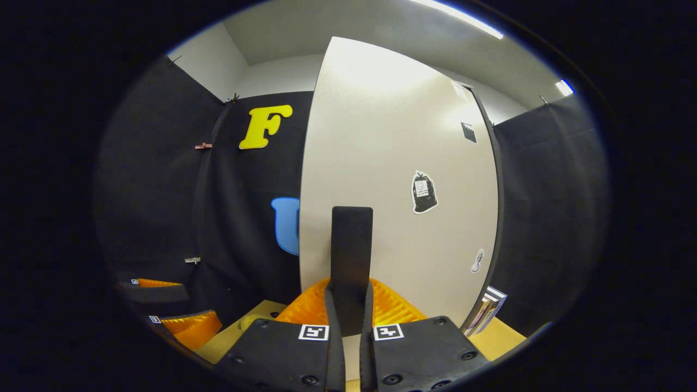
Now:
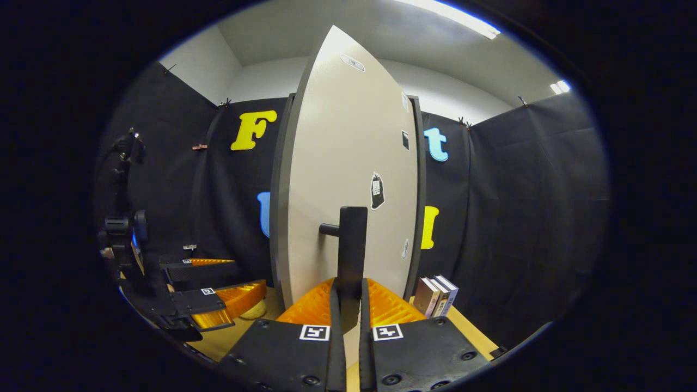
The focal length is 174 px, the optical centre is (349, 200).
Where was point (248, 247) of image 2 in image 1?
[261, 262]
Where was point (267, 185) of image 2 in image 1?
[282, 188]
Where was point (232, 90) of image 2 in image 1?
[240, 87]
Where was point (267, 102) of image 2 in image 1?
[281, 97]
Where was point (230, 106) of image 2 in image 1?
[238, 102]
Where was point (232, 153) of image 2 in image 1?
[241, 152]
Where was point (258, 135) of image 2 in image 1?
[271, 131]
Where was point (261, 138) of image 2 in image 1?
[275, 135]
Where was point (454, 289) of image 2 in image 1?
[503, 297]
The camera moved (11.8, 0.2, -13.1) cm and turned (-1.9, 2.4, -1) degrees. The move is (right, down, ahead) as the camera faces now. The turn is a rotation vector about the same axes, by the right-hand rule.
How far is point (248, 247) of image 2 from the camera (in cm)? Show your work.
Same point in image 1: (261, 262)
Lens distortion: too large to triangulate
Depth by eye ≈ 84.9 cm
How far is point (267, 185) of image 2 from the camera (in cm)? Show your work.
Same point in image 1: (282, 188)
Lens distortion: too large to triangulate
Depth by eye ≈ 87.9 cm
